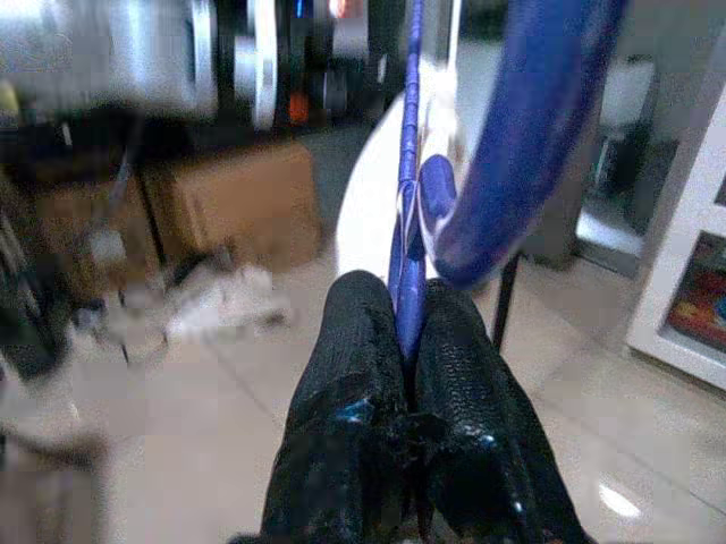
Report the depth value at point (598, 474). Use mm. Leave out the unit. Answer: 929
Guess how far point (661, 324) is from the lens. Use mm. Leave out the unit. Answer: 1101
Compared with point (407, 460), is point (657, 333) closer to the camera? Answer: No
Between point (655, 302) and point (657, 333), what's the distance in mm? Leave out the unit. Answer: 84
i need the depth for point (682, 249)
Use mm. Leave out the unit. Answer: 1011
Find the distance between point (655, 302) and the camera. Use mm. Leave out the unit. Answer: 1085
